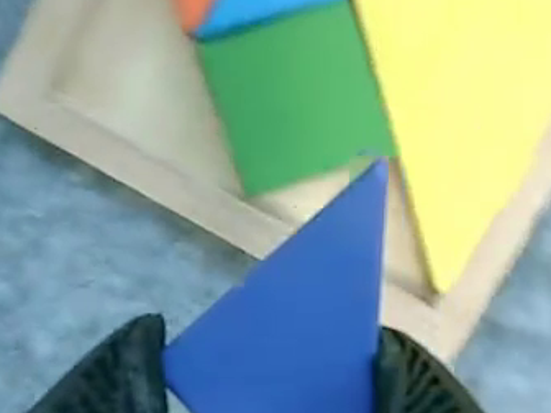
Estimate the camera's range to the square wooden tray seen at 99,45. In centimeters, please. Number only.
17.2
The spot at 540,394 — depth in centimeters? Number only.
17.9
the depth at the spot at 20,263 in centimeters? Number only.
18.2
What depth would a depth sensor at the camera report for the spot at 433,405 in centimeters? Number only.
10.1
